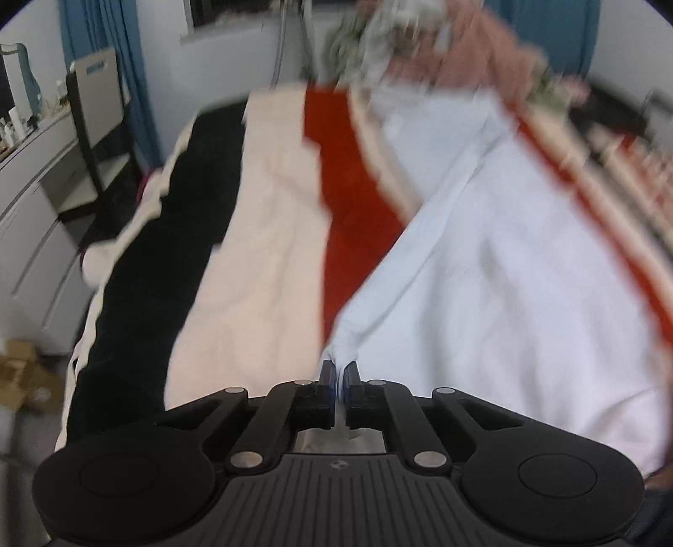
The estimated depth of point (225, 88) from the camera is 103.3 cm.
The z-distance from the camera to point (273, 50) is 95.5 cm.
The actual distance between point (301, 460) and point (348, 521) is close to 2.0 cm.
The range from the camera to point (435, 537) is 3.9 cm.
